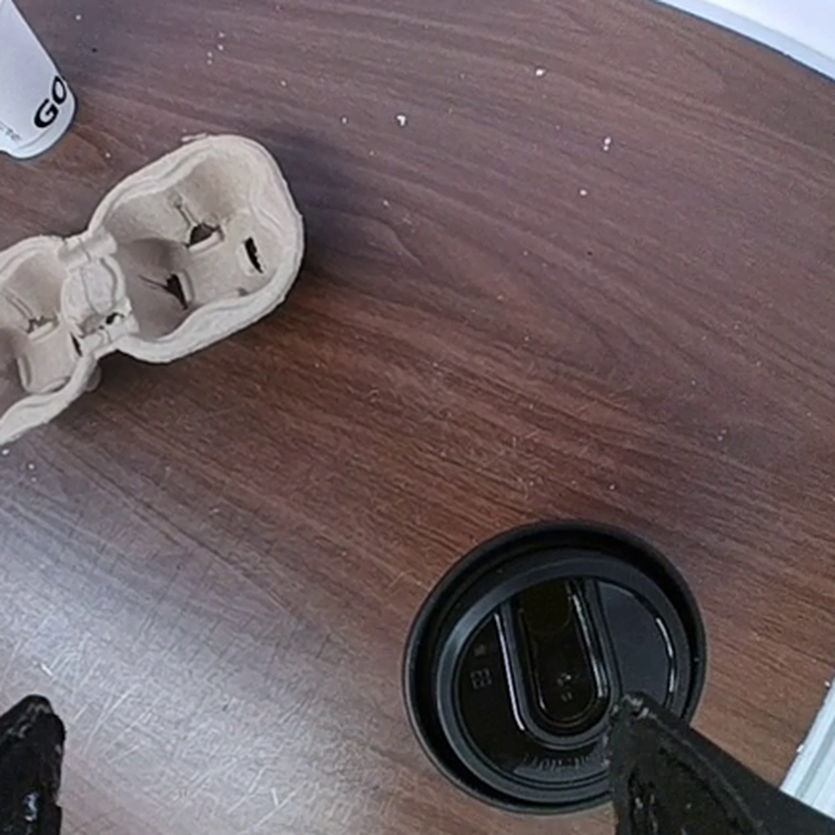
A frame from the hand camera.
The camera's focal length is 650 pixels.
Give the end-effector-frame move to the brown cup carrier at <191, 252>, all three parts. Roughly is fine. Left: 3 inches, then up: 1 inch, then forward: 11 inches.
